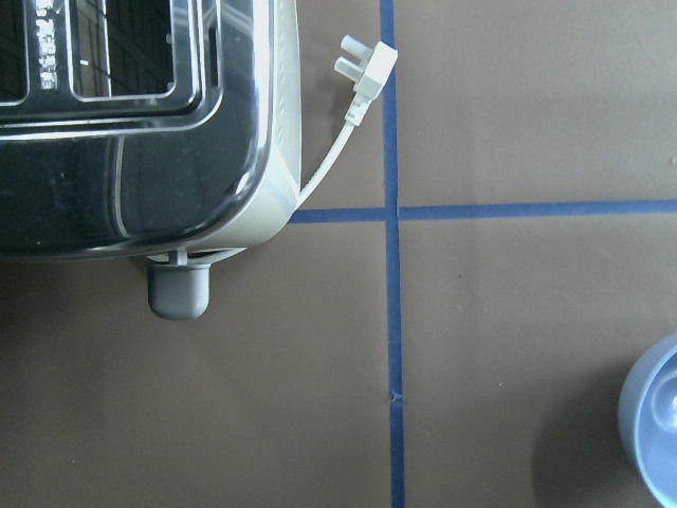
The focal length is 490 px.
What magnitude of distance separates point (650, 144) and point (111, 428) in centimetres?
44.7

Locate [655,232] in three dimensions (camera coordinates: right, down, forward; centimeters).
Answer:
(23.4, -1.8, 36.2)

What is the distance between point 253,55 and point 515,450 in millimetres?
329

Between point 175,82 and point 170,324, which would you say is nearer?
point 175,82

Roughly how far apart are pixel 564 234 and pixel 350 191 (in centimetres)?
16.0

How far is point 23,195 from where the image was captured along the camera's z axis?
6.80 inches

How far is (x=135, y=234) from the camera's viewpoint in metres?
0.175

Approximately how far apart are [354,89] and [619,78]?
19.8cm

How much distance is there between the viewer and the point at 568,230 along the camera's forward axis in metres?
0.361

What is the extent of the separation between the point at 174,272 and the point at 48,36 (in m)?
0.102

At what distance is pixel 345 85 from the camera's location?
356mm

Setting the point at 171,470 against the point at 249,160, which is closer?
the point at 249,160

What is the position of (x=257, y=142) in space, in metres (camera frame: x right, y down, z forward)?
(-0.029, -0.041, 0.176)

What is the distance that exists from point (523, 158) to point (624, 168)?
0.076m

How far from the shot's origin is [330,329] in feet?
1.182

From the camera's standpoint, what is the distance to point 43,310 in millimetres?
358

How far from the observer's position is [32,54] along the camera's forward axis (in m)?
0.172

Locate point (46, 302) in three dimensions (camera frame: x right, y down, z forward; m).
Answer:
(-0.213, 0.034, 0.358)

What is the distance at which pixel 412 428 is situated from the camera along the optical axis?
36.2 centimetres

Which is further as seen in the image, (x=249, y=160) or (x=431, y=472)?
(x=431, y=472)

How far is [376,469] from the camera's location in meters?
0.362
